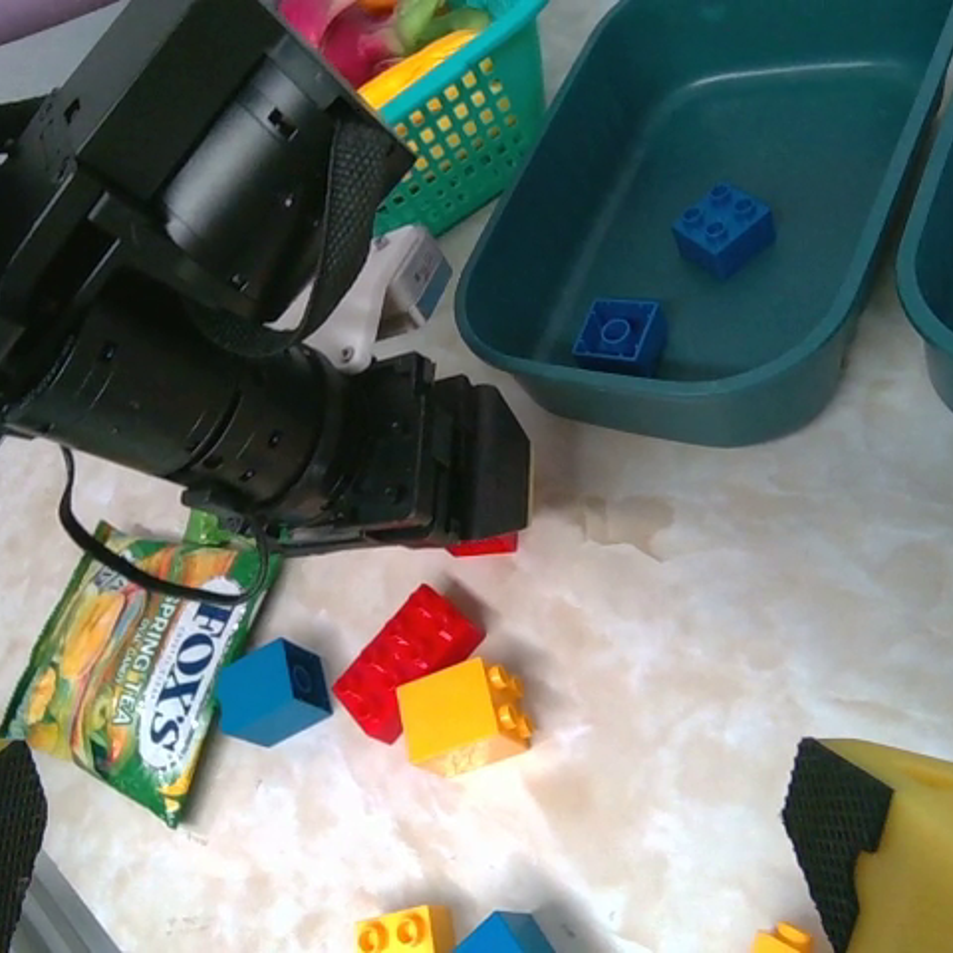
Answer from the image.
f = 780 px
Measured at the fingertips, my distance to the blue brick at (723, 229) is 32.4 centimetres.
